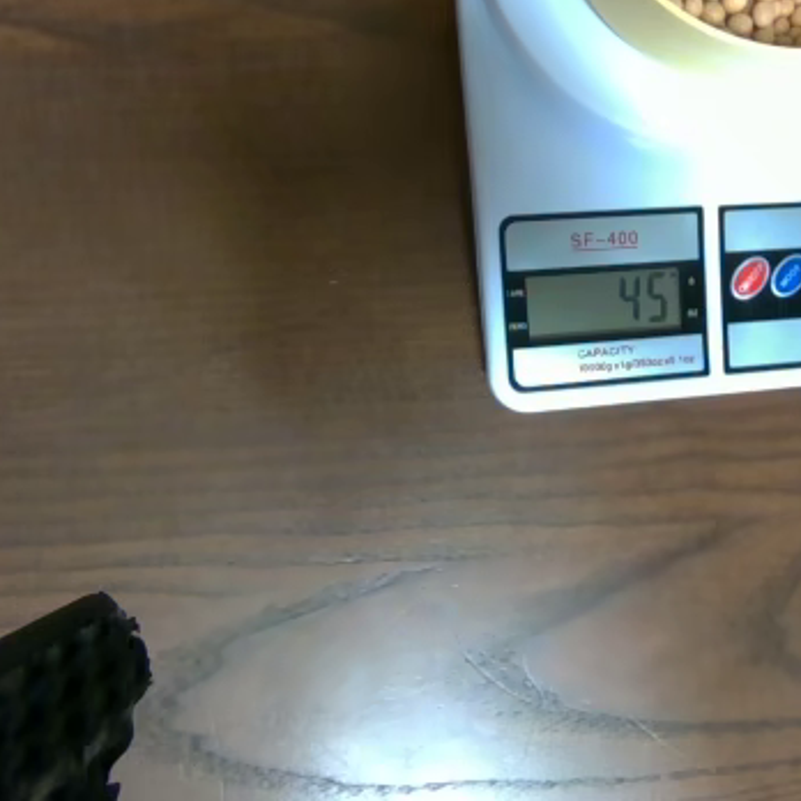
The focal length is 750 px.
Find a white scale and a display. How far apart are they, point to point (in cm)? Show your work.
White scale: pixel (696, 199), depth ≈ 24.3 cm
Display: pixel (594, 302), depth ≈ 24.1 cm
Offset across the image ≈ 4.8 cm
Depth offset = 24.3 - 24.1 = 0.2 cm
Total distance = √(offset across the image² + depth offset²) = √(4.8² + 0.2²) = 4.8 cm
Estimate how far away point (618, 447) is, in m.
0.26
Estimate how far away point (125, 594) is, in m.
0.23
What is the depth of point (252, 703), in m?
0.24
